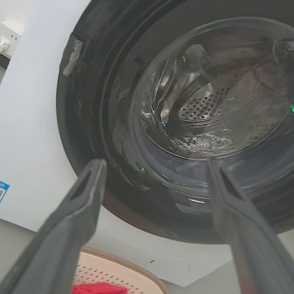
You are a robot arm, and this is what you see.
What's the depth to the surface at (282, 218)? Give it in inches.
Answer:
It's about 17.8 in away.
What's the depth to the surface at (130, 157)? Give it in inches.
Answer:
It's about 16.9 in away.
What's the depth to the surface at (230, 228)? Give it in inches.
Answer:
It's about 3.1 in away.
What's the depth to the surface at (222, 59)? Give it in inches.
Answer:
It's about 14.8 in away.
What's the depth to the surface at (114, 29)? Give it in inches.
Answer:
It's about 11.8 in away.
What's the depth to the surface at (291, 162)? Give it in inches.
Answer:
It's about 16.6 in away.
